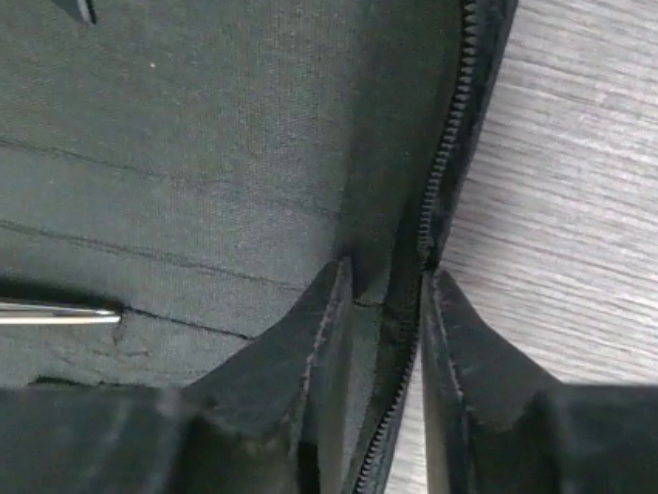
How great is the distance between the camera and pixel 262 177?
0.146 metres

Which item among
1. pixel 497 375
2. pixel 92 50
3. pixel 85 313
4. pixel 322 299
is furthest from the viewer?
pixel 85 313

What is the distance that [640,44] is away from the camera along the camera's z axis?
0.399 feet

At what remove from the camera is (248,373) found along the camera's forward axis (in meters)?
0.087

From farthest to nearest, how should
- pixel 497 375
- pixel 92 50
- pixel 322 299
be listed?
pixel 92 50
pixel 322 299
pixel 497 375

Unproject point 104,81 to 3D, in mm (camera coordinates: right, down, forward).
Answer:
(-46, -34, 142)

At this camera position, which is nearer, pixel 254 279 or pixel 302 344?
pixel 302 344

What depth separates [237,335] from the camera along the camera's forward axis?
0.167 metres

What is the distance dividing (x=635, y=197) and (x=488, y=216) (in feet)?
0.103

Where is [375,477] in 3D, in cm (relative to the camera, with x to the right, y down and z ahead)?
(1.2, 5.9, 17.5)

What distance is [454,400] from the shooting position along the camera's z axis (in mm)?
75

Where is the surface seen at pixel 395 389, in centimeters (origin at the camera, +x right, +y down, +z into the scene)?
(1.6, 3.3, 15.8)

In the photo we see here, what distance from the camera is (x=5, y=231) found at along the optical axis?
16.4 centimetres

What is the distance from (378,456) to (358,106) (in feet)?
0.287

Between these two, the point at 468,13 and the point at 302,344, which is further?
the point at 468,13

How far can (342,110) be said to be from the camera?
0.442 ft

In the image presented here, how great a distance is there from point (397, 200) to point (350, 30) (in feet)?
0.120

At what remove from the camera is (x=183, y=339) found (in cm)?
17.0

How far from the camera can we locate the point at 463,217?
0.145 meters

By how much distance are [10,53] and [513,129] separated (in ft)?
0.342

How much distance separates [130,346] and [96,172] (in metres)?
0.046

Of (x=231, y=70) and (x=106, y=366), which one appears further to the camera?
(x=106, y=366)

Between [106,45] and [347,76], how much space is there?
4.9 centimetres
